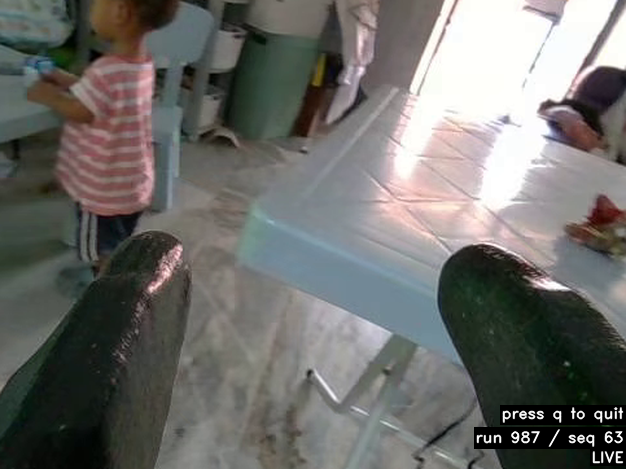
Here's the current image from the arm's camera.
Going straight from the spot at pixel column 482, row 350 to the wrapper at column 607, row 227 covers 505 mm.
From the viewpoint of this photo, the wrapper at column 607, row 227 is 521 mm away.
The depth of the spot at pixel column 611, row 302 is 423 mm.
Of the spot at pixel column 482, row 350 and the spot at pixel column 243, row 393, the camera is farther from the spot at pixel column 243, row 393.
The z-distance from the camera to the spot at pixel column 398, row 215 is 440 mm.
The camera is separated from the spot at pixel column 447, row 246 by 414 mm.
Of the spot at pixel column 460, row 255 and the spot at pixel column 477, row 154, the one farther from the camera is the spot at pixel column 477, row 154.
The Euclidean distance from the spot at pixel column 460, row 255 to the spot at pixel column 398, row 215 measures 339 mm.
